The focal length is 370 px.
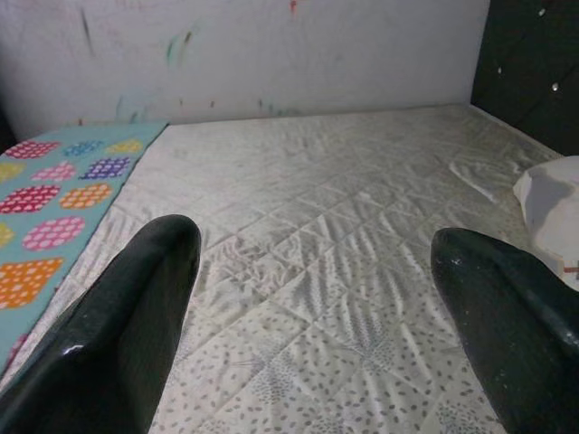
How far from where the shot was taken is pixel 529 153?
1069 mm

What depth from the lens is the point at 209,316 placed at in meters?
0.600

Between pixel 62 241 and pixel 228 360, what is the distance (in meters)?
0.519

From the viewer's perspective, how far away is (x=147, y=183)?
100.8 cm

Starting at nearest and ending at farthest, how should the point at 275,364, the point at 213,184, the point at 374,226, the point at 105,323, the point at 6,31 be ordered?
the point at 105,323 < the point at 275,364 < the point at 374,226 < the point at 213,184 < the point at 6,31

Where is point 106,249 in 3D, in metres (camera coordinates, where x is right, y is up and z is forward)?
(-0.397, -0.068, 0.772)

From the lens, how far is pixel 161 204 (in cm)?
91.0

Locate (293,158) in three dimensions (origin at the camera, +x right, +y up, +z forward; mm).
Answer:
(-2, 174, 1103)

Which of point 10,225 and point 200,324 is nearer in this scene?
point 200,324

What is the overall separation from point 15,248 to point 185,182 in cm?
40.8

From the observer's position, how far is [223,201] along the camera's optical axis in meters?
0.908

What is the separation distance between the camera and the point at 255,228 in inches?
31.74

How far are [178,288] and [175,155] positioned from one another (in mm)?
1147

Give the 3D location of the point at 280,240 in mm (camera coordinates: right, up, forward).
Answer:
(-30, -48, 764)

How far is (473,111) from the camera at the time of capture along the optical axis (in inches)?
53.90

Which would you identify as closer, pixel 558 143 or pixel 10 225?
pixel 10 225

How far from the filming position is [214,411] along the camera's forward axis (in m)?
0.467

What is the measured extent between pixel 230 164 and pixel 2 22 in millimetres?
950

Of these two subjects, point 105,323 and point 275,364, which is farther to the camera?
point 275,364

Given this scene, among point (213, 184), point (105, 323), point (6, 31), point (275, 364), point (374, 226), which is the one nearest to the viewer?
point (105, 323)

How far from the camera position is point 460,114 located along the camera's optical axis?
136.0 cm

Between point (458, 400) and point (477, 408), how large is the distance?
0.022 meters

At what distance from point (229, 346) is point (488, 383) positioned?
0.515m
